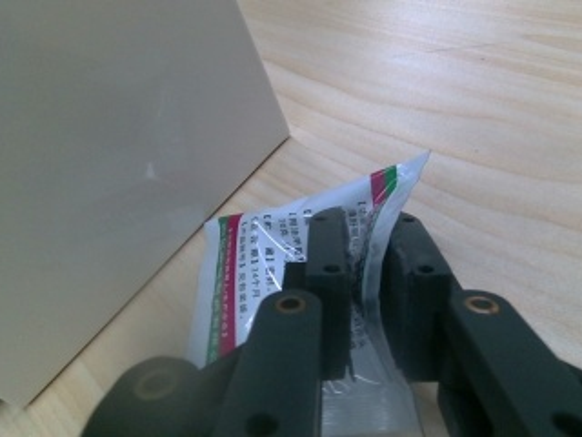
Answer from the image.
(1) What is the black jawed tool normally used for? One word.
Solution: Gripping
(2) Need depth of the spot at pixel (88, 66) from the camera. Tell me briefly.
Solution: Its depth is about 96 mm.
(3) Now determine: the spot near (79, 164) or the spot at pixel (568, 104), which is farther from the camera? Tell me briefly.
Solution: It's the spot at pixel (568, 104).
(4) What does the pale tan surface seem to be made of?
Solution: Light wood or wood-look laminate
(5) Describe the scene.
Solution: A dark gripper is closed around or over a small white packet with printed text and green and magenta stripes. The packet is on a pale wood-grain surface. A plain greyish-white panel or box side fills the upper left.
